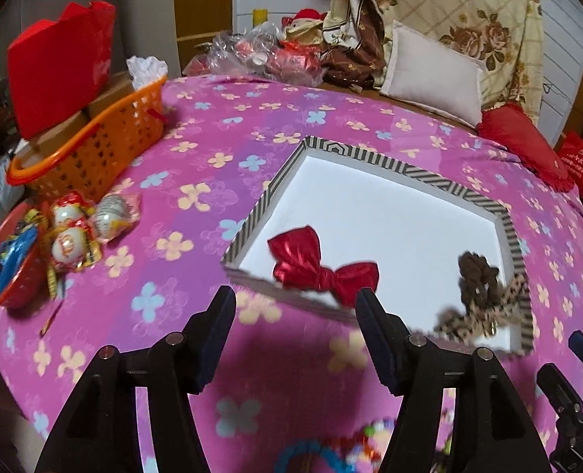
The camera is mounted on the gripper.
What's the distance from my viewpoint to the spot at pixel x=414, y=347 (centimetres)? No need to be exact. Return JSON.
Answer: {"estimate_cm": 7}
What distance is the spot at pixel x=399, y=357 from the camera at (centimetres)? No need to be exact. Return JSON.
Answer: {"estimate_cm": 7}
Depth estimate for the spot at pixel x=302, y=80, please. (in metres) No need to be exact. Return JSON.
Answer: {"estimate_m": 0.64}
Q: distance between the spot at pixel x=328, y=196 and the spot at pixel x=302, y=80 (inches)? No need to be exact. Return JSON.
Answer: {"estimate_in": 22}
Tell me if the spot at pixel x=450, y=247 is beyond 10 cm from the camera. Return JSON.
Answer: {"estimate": true}
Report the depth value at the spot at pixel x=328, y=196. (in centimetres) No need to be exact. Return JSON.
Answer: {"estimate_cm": 30}
